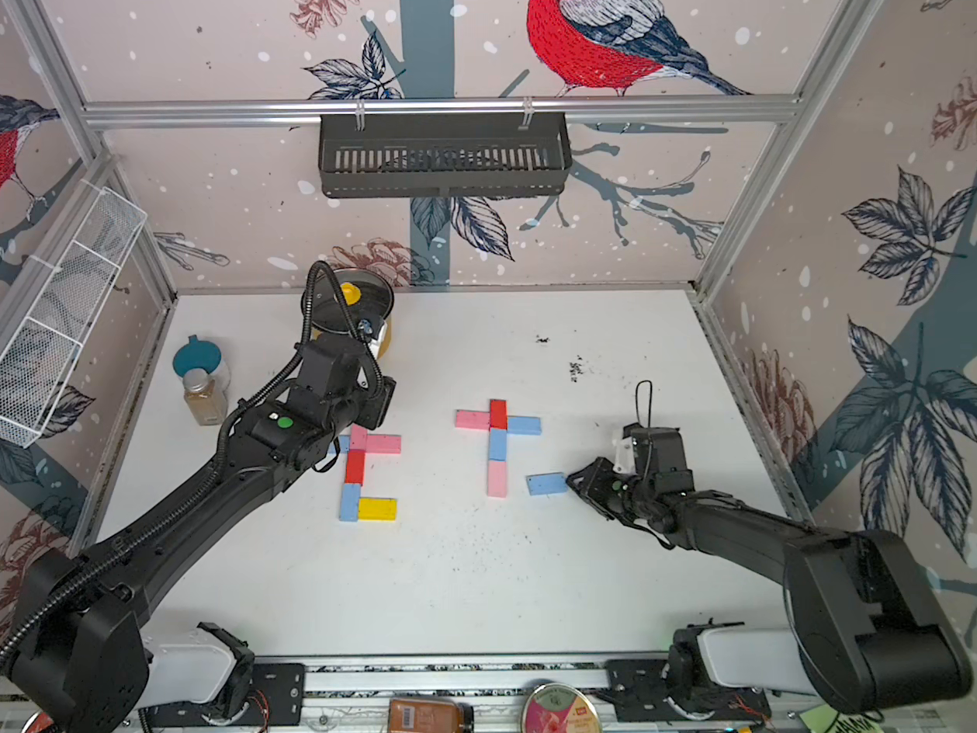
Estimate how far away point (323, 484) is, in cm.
93.5
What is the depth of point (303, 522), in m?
0.903
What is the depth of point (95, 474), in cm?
101.3
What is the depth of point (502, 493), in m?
0.930
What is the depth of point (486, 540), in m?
0.884
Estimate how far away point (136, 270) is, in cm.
118.3
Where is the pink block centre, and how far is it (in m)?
(376, 442), 0.980 m
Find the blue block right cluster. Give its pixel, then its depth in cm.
(532, 426), 100.0 cm
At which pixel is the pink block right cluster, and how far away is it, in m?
(464, 418), 1.015 m
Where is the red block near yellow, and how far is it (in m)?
(498, 416), 1.019 m
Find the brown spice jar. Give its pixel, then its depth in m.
(206, 393), 0.963 m
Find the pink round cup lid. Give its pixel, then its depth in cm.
(562, 727), 69.2 cm
